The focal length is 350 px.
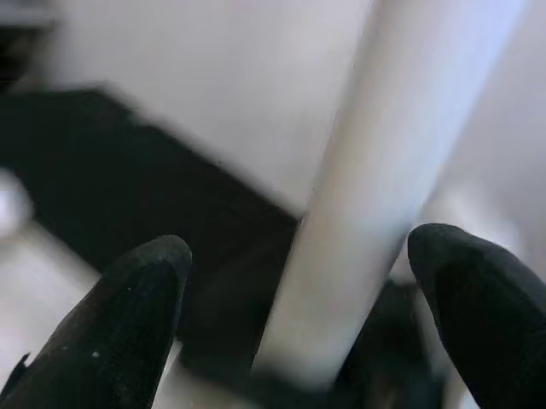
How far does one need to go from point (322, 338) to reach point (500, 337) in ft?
0.155

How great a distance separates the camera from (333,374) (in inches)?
4.25

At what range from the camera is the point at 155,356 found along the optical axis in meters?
0.072

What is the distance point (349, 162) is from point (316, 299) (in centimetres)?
4.0

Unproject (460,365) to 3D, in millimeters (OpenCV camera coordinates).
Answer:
(41, 35, 76)

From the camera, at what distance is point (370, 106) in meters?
0.081

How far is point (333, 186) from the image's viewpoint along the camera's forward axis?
0.090 meters

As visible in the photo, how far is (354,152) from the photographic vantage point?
0.280 feet

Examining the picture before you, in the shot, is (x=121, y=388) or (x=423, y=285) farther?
(x=423, y=285)

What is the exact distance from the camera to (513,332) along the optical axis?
0.209ft

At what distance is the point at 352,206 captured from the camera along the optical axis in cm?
8.8

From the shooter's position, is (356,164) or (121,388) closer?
(121,388)

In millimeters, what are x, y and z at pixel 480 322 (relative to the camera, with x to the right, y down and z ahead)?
(42, 24, 70)

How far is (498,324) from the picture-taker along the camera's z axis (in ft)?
0.218

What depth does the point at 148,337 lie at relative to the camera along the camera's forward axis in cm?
7.0

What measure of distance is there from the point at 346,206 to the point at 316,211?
1.0 centimetres

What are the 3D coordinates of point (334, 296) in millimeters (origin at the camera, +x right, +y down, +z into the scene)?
(17, 25, 96)

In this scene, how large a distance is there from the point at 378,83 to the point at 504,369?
63 millimetres

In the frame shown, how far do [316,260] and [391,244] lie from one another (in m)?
0.020

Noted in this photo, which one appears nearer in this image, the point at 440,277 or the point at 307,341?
the point at 440,277

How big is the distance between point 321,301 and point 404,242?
28 millimetres
